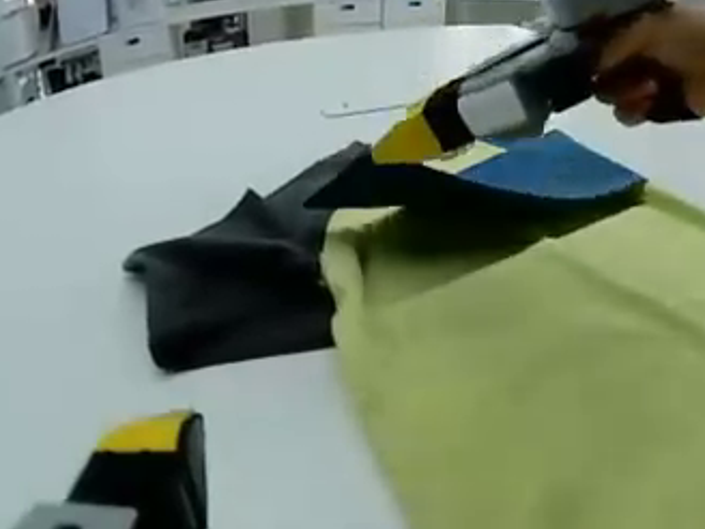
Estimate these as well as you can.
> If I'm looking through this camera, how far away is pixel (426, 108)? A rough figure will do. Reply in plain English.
Approximately 22 centimeters.
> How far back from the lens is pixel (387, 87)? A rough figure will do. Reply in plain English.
It's about 65 centimeters away.
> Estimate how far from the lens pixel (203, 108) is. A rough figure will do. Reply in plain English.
That's 65 centimeters.
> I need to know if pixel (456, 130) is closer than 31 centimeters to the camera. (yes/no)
Yes
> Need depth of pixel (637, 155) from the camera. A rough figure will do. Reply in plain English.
I'd say 44 centimeters.
